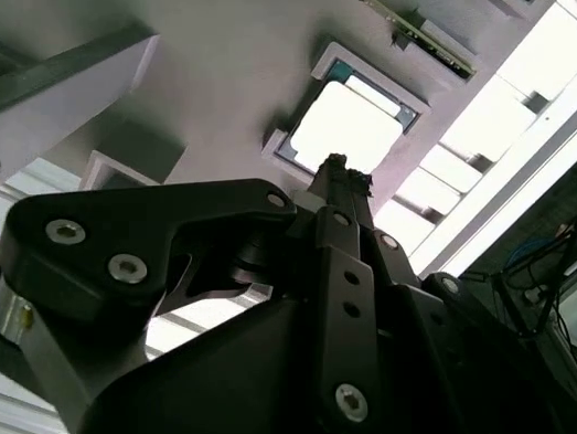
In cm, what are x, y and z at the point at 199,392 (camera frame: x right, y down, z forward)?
(-1.3, 2.5, 6.3)

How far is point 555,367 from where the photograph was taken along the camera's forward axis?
0.964 metres

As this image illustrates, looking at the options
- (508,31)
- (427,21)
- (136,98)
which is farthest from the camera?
(136,98)

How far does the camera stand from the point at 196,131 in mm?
227

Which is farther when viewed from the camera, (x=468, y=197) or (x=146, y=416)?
(x=468, y=197)

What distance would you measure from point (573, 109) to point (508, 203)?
2.31 inches

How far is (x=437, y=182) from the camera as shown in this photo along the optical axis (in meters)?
0.242

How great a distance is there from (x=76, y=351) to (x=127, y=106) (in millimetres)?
177

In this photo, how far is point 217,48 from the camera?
0.205 meters

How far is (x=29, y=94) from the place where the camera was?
12.0 centimetres

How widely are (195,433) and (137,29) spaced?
190 millimetres

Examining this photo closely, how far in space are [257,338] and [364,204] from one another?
0.080m

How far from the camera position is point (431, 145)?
223 mm

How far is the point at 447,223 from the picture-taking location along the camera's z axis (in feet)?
0.838

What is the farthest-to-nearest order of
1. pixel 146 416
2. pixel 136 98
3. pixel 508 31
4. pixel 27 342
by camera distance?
1. pixel 136 98
2. pixel 508 31
3. pixel 27 342
4. pixel 146 416

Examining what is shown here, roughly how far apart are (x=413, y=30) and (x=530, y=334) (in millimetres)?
1004

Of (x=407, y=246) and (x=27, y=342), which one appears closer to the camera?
(x=27, y=342)

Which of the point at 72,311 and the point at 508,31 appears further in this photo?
the point at 508,31

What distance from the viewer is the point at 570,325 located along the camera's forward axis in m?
1.222

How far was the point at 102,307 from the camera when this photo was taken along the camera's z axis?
0.069 m

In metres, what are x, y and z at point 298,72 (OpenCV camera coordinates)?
(0.005, -0.069, 0.208)

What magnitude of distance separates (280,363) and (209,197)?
0.046m

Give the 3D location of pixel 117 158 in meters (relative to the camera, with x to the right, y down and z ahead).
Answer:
(-0.076, -0.026, 0.198)
